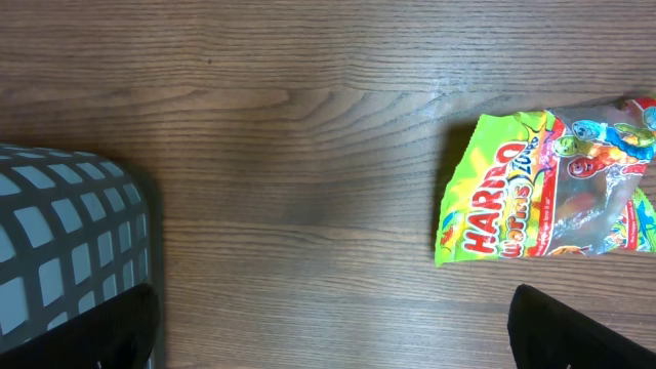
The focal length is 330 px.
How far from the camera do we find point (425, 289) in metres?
0.315

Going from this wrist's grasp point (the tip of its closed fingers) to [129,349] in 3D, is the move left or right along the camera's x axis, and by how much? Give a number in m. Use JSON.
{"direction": "left", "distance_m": 0.048}

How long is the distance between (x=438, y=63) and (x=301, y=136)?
130 millimetres

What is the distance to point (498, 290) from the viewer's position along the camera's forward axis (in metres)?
0.310

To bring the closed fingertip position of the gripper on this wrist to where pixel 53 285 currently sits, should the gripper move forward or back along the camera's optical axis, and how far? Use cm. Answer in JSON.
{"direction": "forward", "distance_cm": 8.5}

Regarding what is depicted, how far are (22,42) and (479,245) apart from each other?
44.6cm

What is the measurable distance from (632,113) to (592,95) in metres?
0.033

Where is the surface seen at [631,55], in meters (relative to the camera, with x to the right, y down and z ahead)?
(0.238, -0.102, 0.259)

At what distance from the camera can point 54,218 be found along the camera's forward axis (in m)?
0.184

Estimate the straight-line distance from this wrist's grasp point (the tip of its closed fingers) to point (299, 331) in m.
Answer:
0.269

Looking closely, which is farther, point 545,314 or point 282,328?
point 282,328

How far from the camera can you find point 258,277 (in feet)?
1.077

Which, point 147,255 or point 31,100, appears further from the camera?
point 31,100

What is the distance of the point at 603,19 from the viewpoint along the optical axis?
0.256 m

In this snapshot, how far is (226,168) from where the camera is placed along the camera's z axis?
1.010 feet

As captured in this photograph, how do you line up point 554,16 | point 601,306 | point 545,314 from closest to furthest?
point 545,314, point 554,16, point 601,306

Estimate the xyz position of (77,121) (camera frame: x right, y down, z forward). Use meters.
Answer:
(-0.237, -0.060, 0.311)

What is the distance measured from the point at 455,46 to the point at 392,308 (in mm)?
241

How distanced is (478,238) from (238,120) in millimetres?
232

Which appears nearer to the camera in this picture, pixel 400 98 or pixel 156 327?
pixel 156 327

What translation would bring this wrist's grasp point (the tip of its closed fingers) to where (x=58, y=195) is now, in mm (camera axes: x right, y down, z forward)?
(-158, -28, 99)

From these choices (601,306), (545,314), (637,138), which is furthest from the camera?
(601,306)

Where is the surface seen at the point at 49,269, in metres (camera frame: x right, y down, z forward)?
(-0.150, 0.045, 0.177)

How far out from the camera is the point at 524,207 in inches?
10.52

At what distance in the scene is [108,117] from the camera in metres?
0.308

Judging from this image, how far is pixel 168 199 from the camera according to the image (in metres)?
0.319

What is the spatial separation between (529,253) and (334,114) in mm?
200
